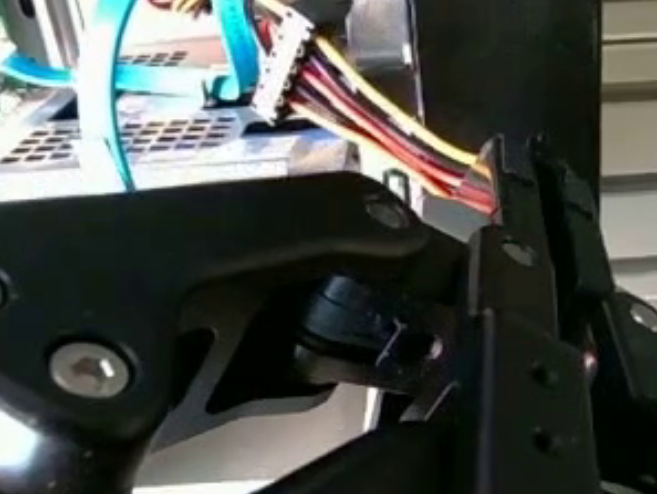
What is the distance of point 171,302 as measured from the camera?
0.086 m

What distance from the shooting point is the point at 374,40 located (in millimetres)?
171

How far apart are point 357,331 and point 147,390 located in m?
0.041

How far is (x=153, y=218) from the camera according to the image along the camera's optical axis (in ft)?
0.312

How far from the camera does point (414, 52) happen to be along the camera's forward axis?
0.551ft

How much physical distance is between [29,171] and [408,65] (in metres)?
0.107

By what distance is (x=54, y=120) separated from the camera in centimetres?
26.7

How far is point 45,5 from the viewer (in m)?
0.341

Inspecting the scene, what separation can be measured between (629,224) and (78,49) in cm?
23.3

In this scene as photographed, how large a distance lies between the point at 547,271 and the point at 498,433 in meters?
0.047

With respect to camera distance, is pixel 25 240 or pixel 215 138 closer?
pixel 25 240

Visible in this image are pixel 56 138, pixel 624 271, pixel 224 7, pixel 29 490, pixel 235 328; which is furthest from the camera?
pixel 624 271

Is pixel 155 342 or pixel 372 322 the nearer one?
pixel 155 342

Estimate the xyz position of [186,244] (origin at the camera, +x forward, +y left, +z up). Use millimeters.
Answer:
(94, 14, 0)

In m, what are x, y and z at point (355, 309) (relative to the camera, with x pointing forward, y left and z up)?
(0.112, -0.004, -0.008)

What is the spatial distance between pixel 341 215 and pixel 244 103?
154 millimetres

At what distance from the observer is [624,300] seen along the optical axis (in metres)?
0.129

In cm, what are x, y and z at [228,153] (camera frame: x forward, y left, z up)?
(22.5, 2.4, 2.3)

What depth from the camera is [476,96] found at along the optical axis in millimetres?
168

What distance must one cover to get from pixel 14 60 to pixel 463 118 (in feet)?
0.571

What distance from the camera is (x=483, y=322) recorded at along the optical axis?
10.0cm

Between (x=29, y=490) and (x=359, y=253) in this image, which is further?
(x=359, y=253)

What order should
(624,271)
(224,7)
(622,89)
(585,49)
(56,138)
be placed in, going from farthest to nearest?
(624,271) > (622,89) > (56,138) > (224,7) > (585,49)
